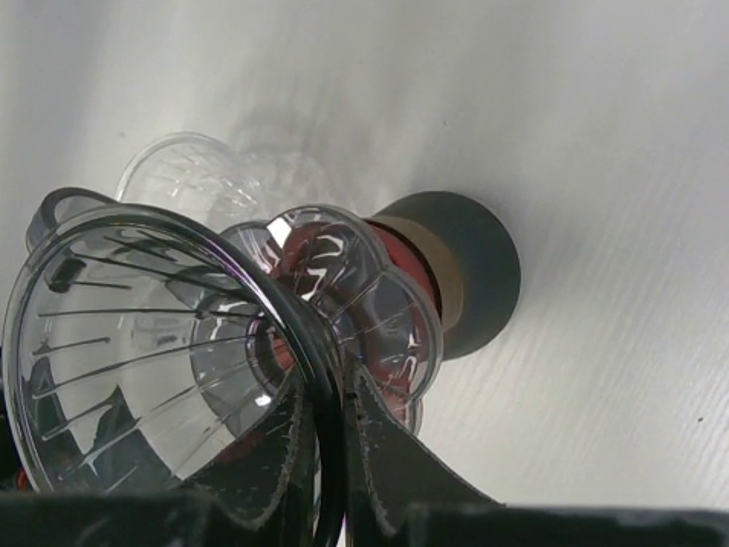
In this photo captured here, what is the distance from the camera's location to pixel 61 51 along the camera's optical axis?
42.9 cm

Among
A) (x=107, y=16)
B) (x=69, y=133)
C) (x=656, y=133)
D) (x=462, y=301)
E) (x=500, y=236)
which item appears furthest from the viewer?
(x=69, y=133)

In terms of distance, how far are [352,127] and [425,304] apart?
17.4 centimetres

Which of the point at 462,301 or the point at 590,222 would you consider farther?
the point at 590,222

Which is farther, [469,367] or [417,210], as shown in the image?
[469,367]

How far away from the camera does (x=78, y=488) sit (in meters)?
0.167

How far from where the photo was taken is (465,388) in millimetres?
331

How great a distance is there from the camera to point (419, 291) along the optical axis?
0.195 metres

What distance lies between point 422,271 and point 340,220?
0.039 m

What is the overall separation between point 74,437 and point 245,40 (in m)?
0.269

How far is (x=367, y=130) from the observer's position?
0.336 metres

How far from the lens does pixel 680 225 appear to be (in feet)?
0.908

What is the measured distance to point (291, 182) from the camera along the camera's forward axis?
0.362 m

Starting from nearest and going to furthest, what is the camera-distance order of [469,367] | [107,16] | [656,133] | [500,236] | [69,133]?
[656,133] → [500,236] → [469,367] → [107,16] → [69,133]

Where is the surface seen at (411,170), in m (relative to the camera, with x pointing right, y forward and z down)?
(0.026, 0.328, -0.056)

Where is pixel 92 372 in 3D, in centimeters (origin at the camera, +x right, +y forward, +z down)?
(-8.2, 17.8, 3.0)

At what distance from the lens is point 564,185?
0.296 m

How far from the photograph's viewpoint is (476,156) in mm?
313

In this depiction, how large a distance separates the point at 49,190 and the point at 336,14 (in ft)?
0.879

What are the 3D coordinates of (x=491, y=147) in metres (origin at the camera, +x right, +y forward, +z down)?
(0.065, 0.308, -0.064)

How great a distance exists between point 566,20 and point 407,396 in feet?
0.659

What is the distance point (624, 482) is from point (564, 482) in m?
0.029

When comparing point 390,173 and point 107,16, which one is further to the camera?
point 107,16
